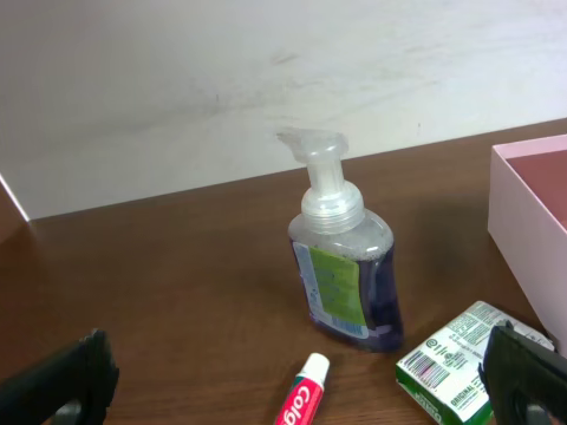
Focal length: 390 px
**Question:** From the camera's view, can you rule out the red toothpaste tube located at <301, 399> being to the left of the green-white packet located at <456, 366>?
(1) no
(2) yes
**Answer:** (1) no

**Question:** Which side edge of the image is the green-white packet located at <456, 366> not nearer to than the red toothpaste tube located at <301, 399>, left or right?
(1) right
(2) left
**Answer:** (2) left

